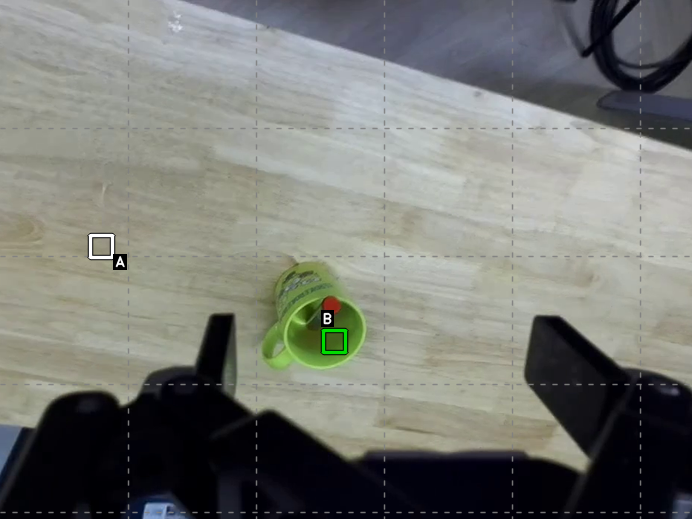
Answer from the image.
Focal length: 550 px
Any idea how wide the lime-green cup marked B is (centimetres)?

8.9 centimeters

